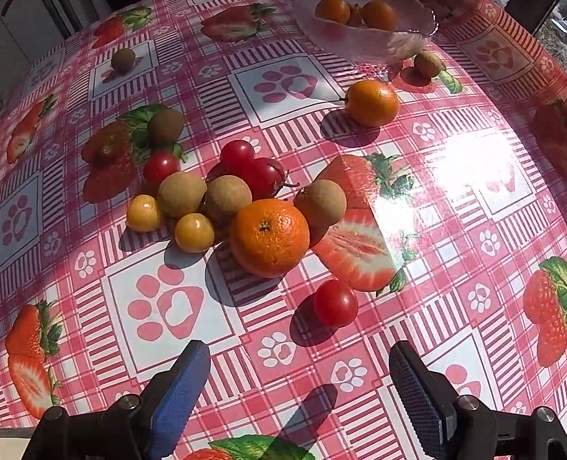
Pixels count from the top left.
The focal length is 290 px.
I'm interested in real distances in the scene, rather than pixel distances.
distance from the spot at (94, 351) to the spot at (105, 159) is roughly 129 mm
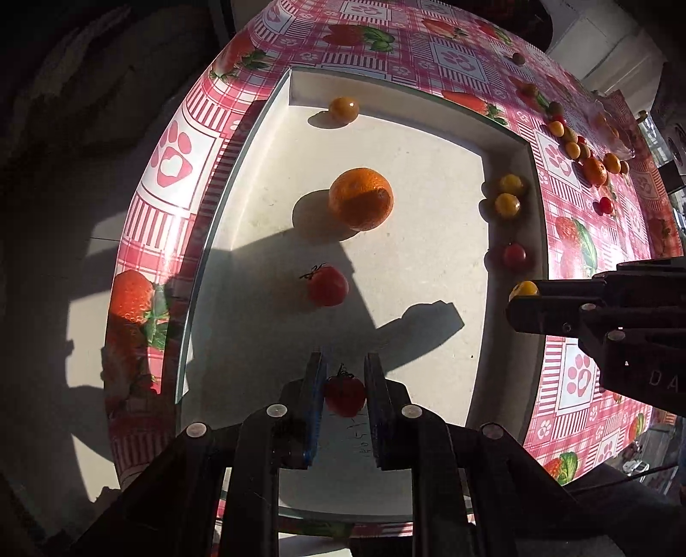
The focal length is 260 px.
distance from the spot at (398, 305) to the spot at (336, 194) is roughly 76 mm
